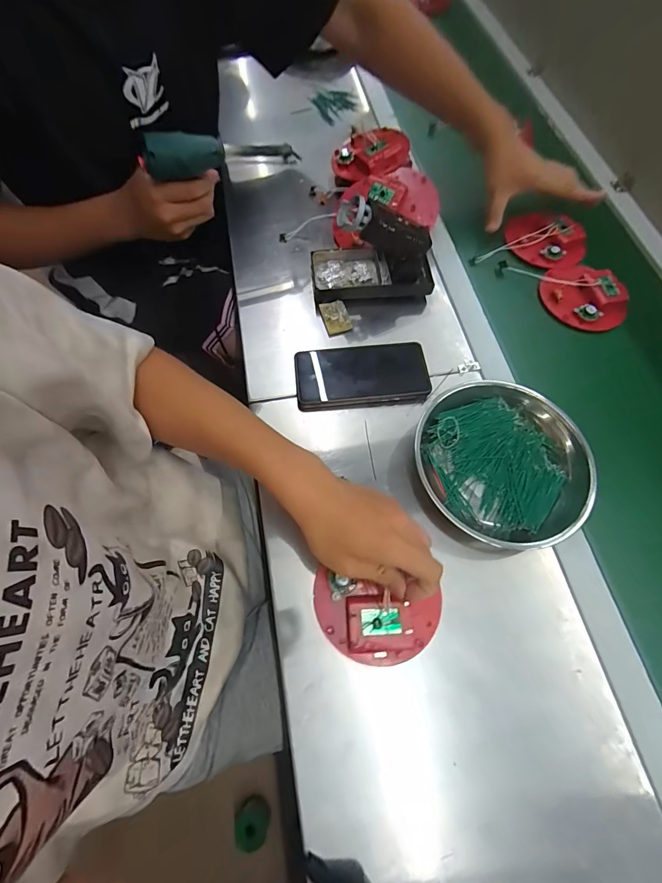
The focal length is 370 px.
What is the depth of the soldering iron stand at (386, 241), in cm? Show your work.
Edge pixels: (312, 253), (427, 253)
Actual size ≈ 15.2 cm
Apparent size = 427 - 312 = 115 px
Distance = focal length · actual size / apparent size = 370 · 15.2 / 115 = 48.9 cm
